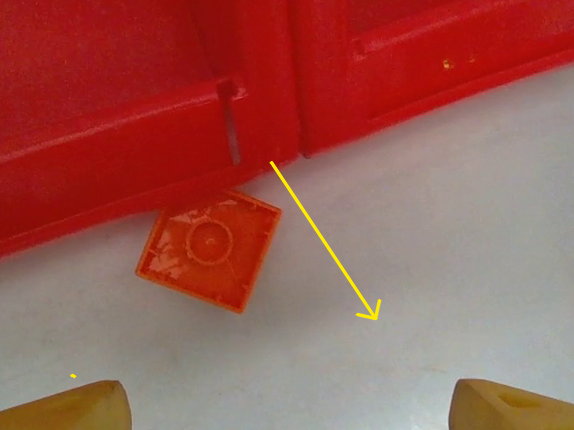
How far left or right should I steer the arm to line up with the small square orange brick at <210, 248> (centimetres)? 2.2 to the left
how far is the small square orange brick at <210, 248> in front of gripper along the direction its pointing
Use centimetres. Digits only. 4.5
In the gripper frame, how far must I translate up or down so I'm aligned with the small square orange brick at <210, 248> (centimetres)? 1.3 up
